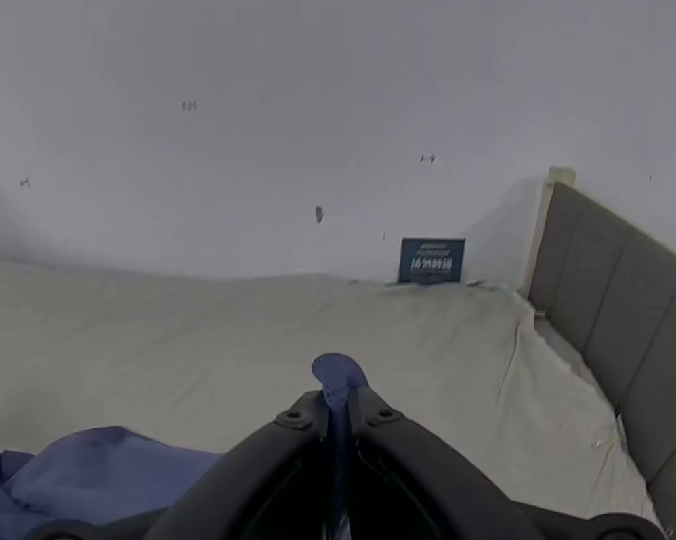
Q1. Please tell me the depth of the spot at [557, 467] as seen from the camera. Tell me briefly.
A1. From the viewpoint of this photo, the spot at [557, 467] is 476 mm away.

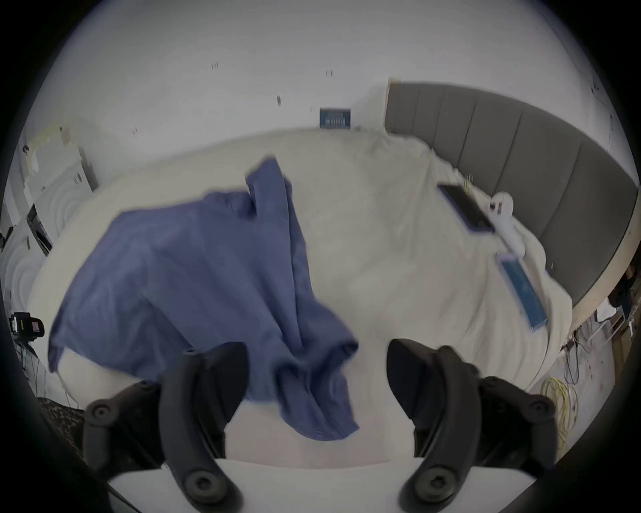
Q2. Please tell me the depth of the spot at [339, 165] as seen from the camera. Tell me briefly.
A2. From the viewpoint of this photo, the spot at [339, 165] is 436 mm away.

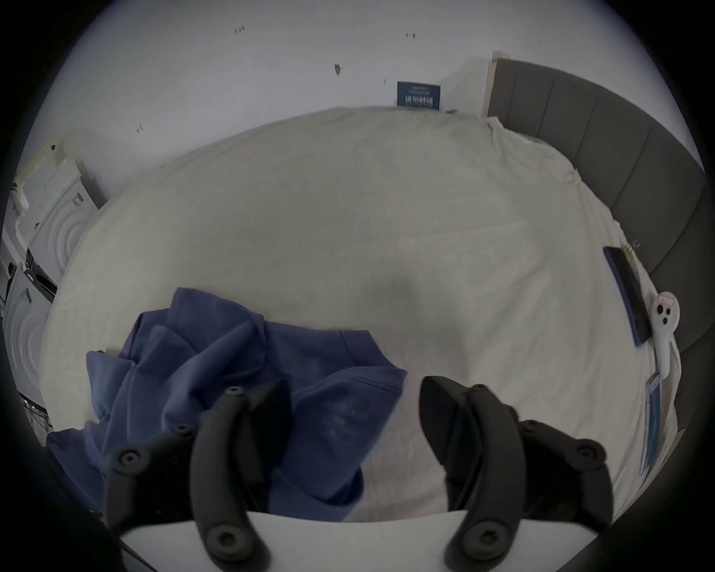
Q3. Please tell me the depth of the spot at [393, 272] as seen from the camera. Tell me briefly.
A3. From the viewpoint of this photo, the spot at [393, 272] is 177 mm away.

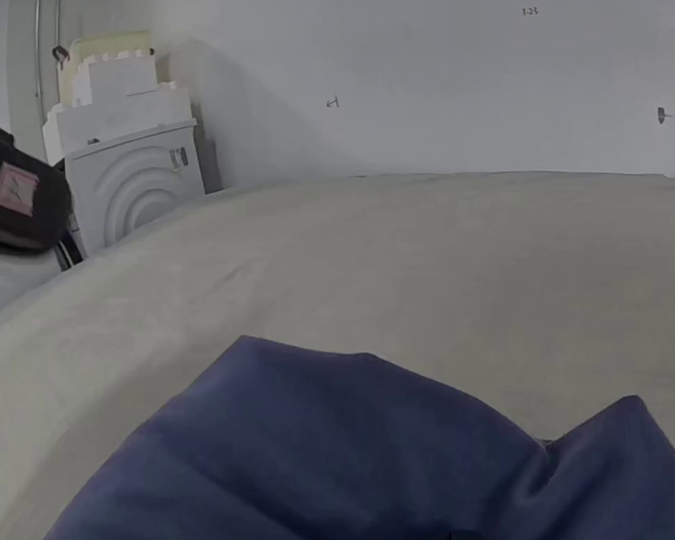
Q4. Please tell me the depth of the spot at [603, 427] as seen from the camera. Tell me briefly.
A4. From the viewpoint of this photo, the spot at [603, 427] is 94 mm away.

